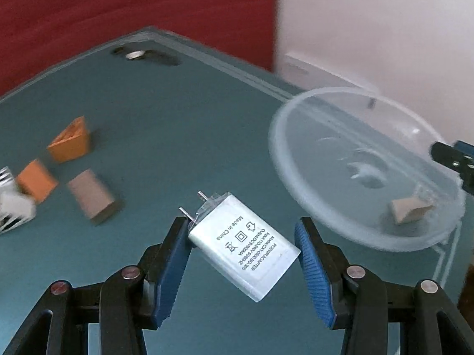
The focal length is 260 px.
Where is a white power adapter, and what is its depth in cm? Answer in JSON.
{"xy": [244, 246], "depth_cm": 10.1}
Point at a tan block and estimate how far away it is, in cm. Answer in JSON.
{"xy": [409, 209], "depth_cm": 20.7}
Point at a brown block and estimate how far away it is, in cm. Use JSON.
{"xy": [94, 196], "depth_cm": 20.6}
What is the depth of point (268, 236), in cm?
10.4
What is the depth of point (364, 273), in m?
0.074
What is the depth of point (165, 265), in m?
0.081
